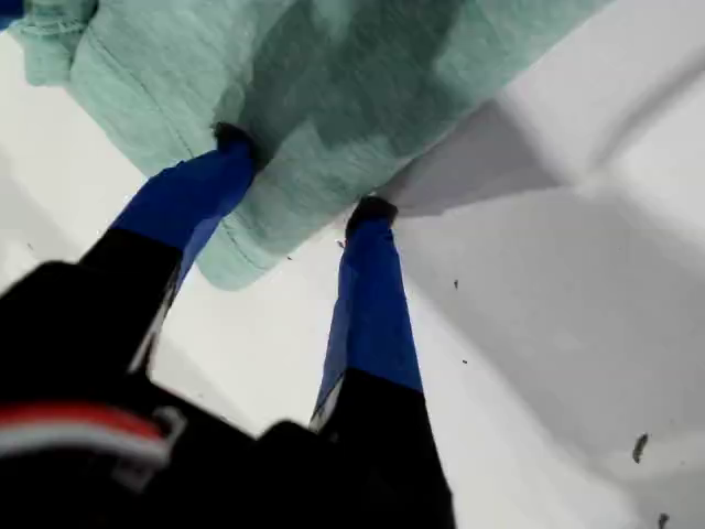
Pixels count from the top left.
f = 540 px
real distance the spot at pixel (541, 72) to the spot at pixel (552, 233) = 40 mm
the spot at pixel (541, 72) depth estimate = 119 mm
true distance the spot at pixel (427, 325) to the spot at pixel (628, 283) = 61 mm
